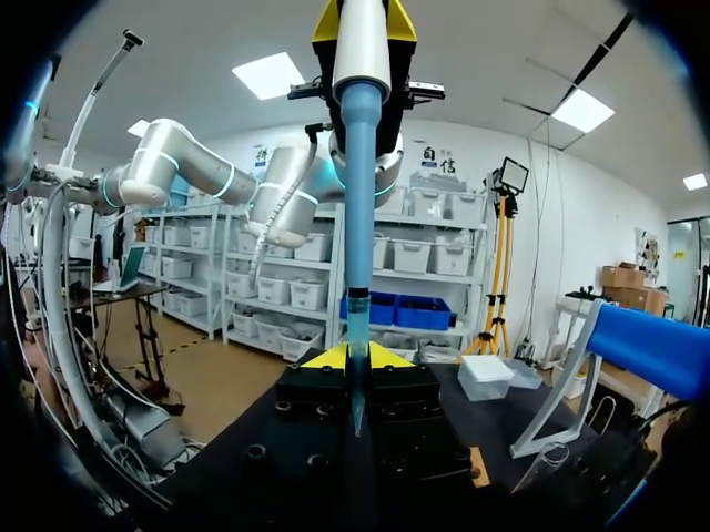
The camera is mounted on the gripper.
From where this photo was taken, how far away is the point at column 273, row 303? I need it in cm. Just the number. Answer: 196.9
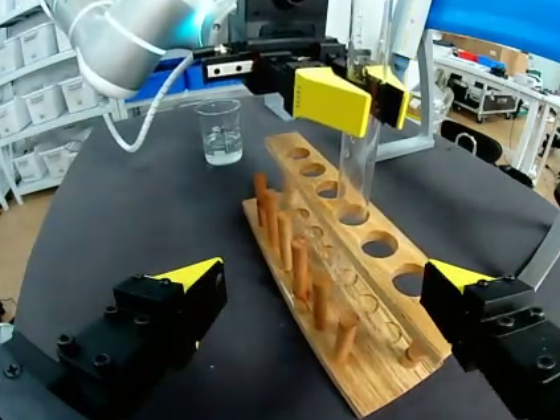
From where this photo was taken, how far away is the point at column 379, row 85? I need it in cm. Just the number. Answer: 12.1
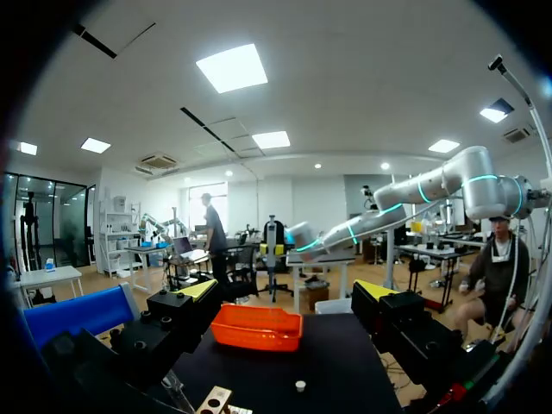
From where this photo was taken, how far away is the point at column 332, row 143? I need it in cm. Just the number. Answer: 336.4
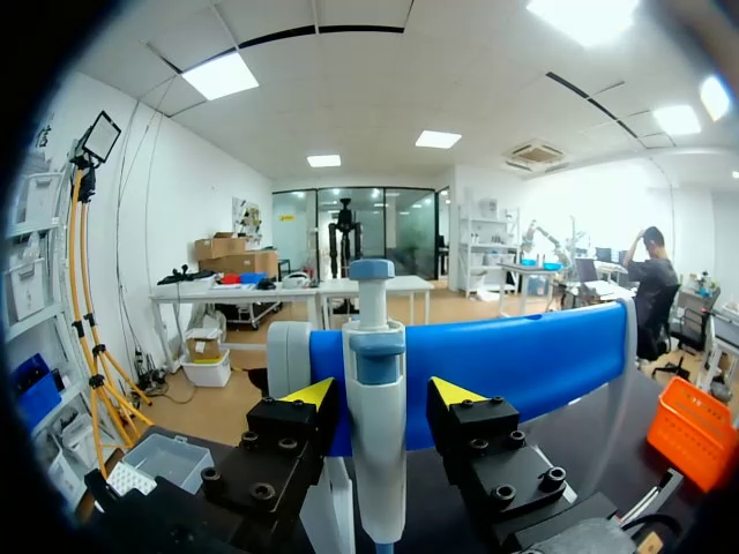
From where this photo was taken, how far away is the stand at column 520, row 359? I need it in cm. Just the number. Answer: 12.3
